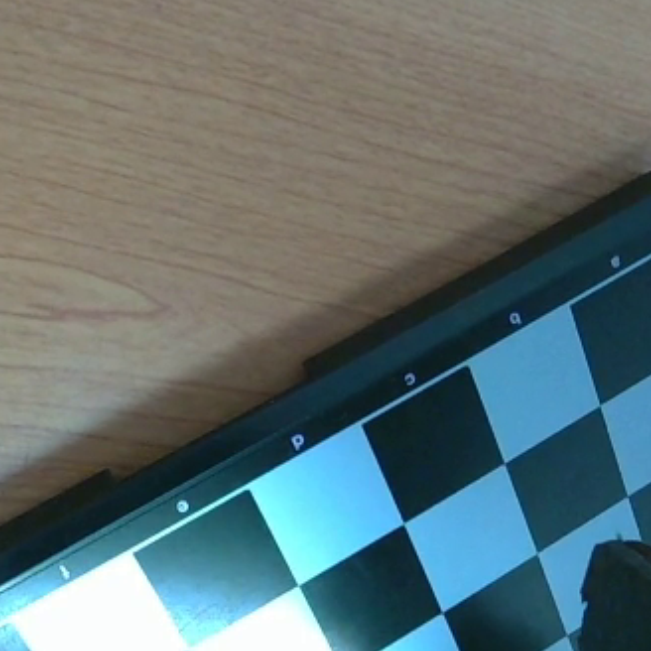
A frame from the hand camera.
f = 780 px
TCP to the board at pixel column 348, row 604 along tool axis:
8 cm
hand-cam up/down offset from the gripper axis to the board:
8 cm down
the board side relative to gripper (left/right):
Right
